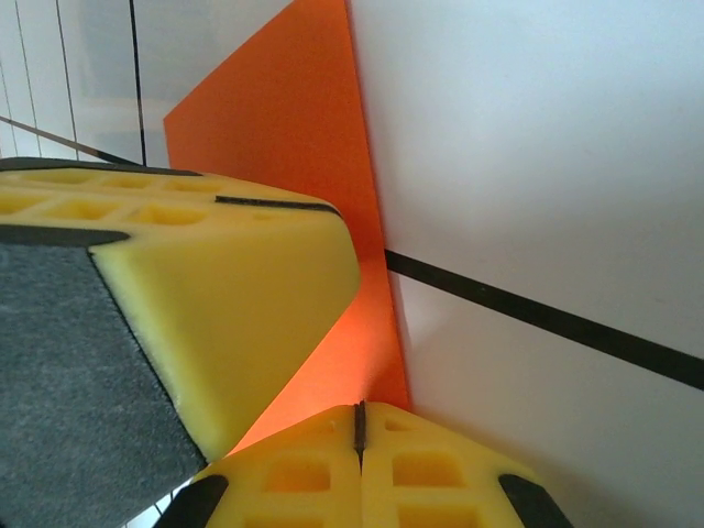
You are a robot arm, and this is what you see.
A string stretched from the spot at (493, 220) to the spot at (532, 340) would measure 2.0 centimetres.
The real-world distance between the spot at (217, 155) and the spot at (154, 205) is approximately 6.5 centimetres.
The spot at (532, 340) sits 6.9 centimetres from the camera.
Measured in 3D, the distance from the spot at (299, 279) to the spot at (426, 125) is 3.5 centimetres.
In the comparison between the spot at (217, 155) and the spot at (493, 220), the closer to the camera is the spot at (493, 220).
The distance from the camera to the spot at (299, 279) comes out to 6.9 centimetres.
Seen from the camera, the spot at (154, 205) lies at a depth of 6.9 centimetres.
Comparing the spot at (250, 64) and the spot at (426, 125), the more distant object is the spot at (250, 64).
